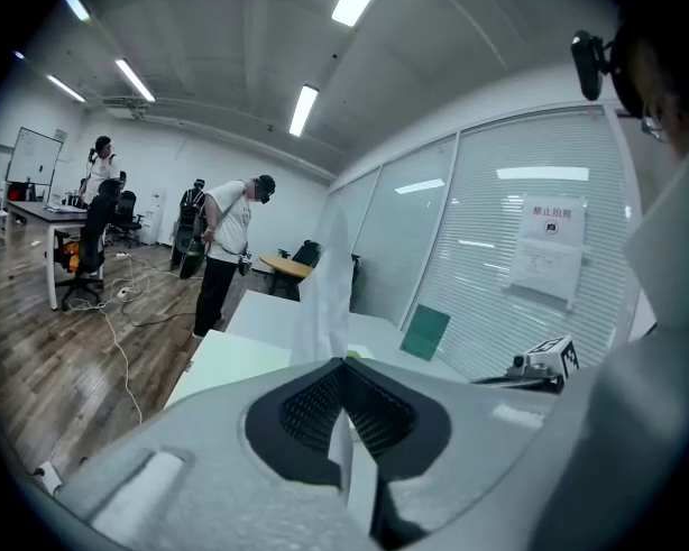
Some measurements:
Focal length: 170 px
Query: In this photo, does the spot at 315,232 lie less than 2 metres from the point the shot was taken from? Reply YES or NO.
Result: NO
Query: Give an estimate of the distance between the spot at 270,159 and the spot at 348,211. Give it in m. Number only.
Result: 2.69
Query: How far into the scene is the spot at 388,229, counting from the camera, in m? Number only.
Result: 1.58
